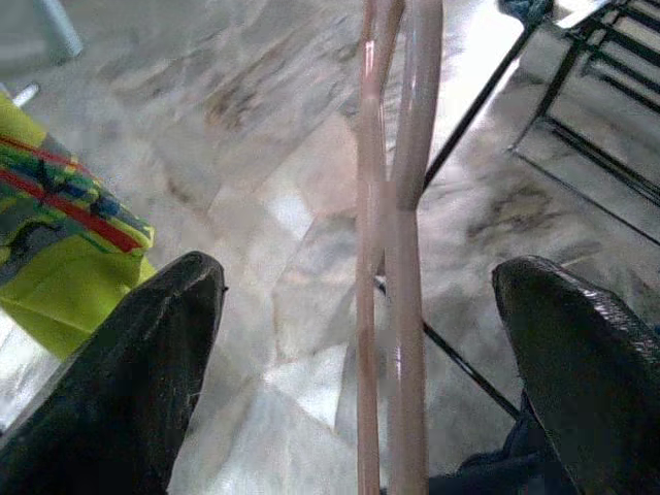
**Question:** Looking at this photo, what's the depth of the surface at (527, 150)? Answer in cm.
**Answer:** Approximately 108.2 cm

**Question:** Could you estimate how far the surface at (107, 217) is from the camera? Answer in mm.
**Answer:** Approximately 368 mm

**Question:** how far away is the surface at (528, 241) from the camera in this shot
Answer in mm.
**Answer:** Approximately 937 mm

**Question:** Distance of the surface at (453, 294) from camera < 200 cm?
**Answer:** Yes

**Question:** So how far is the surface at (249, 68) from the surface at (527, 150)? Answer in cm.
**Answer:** Approximately 77.6 cm

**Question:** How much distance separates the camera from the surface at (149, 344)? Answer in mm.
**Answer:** Approximately 64 mm

